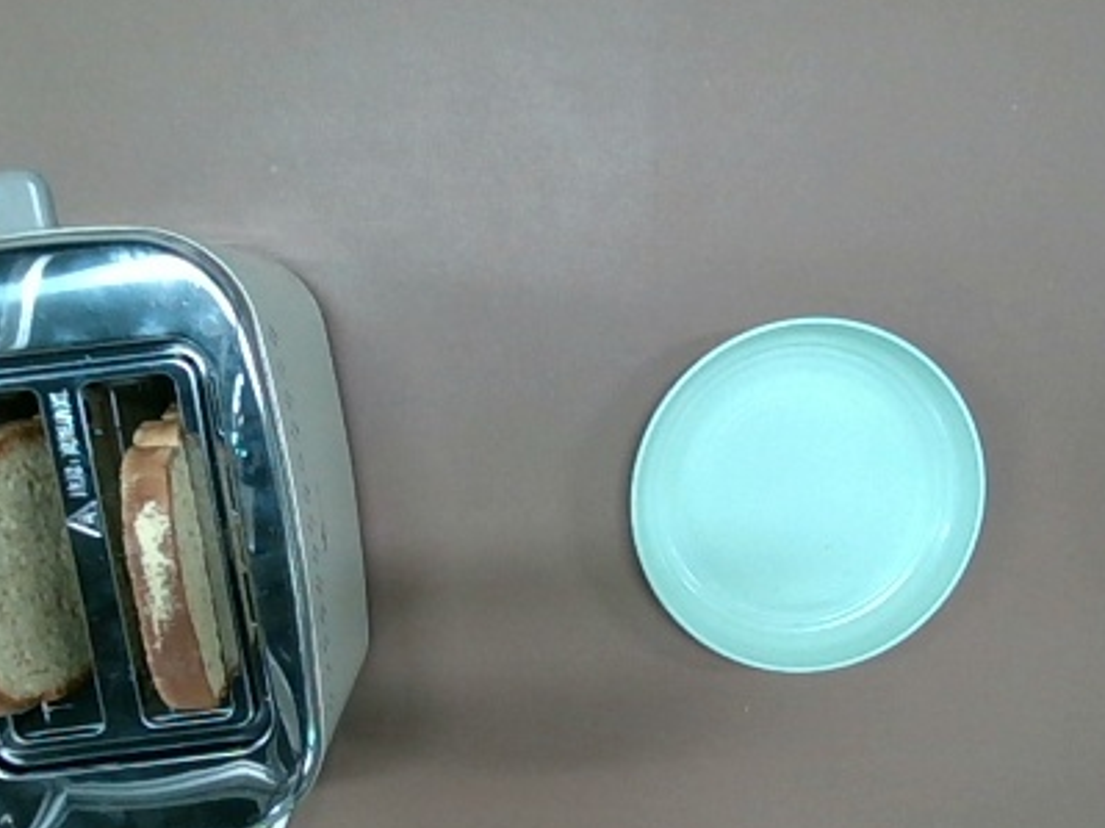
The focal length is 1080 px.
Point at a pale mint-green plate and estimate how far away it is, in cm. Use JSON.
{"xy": [810, 472], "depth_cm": 60.4}
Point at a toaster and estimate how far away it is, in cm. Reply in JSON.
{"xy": [95, 330], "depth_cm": 39.6}
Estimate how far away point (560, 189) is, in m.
0.574
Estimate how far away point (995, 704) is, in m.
0.644
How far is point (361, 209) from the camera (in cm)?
56.9
